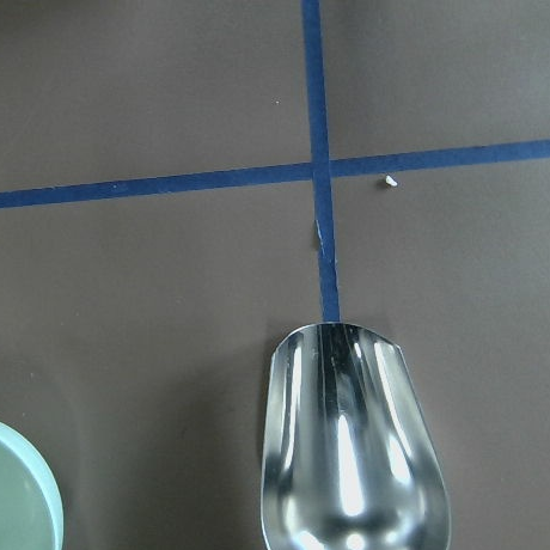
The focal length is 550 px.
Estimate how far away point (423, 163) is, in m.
0.314
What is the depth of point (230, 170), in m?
0.326
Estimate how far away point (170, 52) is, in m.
0.328
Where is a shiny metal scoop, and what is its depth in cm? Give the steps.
Location: (353, 489)
Edges: (264, 448), (432, 448)
Span in the image = 432 - 264 = 168 px
Physical span: about 9.0 cm
Distance from the camera = focal length * physical span / span in the image = 550 * 9.0 / 168 = 29.5 cm
